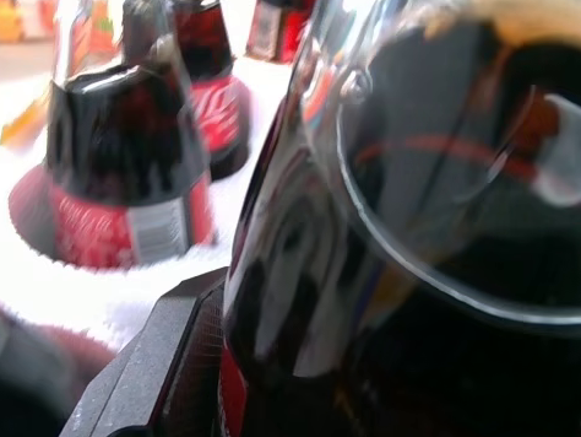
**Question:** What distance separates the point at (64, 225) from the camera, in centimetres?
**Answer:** 16.0 centimetres

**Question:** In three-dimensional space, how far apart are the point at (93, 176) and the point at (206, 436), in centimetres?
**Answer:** 10.4 centimetres

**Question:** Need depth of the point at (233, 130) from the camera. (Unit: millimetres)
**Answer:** 241 millimetres

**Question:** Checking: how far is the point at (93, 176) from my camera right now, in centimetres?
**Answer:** 15.2 centimetres

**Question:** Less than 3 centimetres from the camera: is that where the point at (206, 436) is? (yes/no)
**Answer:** no

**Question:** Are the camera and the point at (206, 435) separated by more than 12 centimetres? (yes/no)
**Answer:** no

